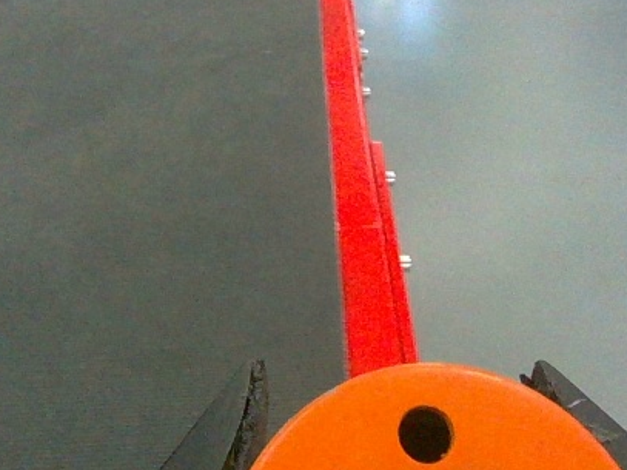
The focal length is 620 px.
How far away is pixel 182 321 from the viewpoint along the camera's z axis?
1.154 ft

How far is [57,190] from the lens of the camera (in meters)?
0.44

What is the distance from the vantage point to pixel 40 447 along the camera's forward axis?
300 millimetres

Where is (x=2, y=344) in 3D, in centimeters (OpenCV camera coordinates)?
(-17.2, 6.1, 34.4)

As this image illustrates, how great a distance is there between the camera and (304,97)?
0.52 metres

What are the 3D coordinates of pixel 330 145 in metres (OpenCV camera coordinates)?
(0.013, -0.068, 0.473)

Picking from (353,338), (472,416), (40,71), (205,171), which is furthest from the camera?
(40,71)

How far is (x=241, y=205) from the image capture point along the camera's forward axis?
0.42 metres

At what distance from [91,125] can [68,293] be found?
0.18 metres

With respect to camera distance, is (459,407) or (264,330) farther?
(264,330)

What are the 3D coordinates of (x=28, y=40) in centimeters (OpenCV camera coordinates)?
(-28.3, -19.3, 62.2)

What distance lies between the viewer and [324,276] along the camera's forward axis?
0.37 m

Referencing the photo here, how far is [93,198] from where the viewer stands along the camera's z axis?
1.433 feet

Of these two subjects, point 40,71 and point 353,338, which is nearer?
point 353,338

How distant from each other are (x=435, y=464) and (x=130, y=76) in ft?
1.82

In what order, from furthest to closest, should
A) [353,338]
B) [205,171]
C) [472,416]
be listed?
[205,171], [353,338], [472,416]

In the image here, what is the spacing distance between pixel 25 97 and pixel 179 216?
0.748 feet

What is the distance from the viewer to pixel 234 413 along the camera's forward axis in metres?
0.08

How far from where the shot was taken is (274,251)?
391 millimetres

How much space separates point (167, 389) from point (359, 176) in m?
0.21

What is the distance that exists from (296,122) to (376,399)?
0.44 meters

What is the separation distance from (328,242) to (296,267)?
29mm
